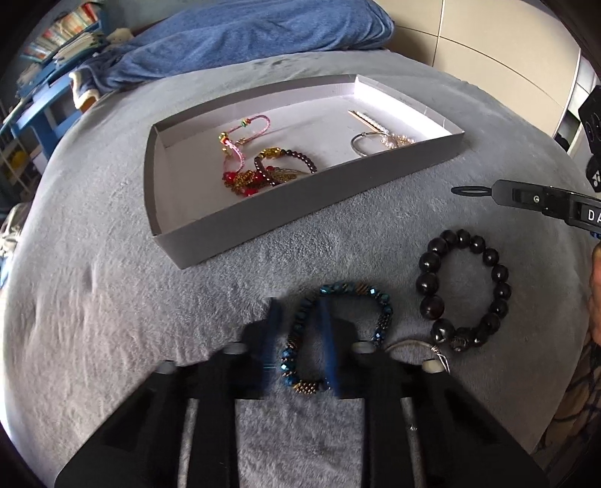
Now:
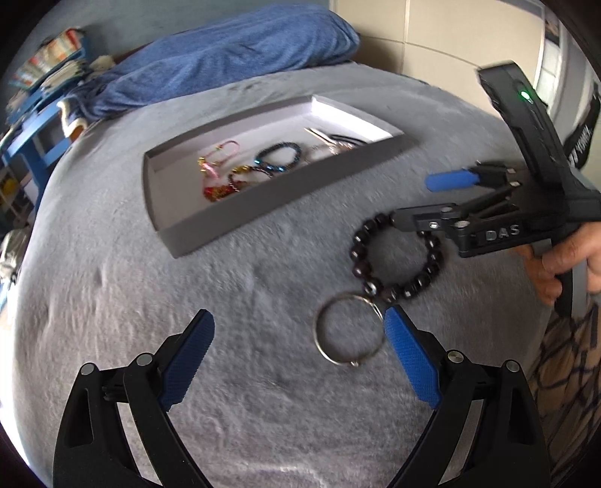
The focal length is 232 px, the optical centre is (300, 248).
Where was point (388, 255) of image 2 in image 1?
[456, 287]
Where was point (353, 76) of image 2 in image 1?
[389, 63]
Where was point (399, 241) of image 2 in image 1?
[466, 269]
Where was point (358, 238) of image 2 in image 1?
[427, 264]
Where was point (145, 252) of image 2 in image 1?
[144, 253]
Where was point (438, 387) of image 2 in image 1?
on the gripper
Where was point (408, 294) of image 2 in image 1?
[477, 340]
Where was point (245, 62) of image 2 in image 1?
[273, 38]
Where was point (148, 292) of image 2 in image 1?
[145, 312]
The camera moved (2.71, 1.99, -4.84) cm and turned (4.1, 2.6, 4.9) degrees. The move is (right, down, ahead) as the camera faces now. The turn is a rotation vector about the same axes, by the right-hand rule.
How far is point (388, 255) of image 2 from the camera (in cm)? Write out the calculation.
In image 1: (456, 287)
Lens distortion: too large to triangulate
Depth: about 17.2 cm
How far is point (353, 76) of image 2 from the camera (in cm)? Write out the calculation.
In image 1: (389, 63)
Lens distortion: too large to triangulate
Depth: about 63.4 cm
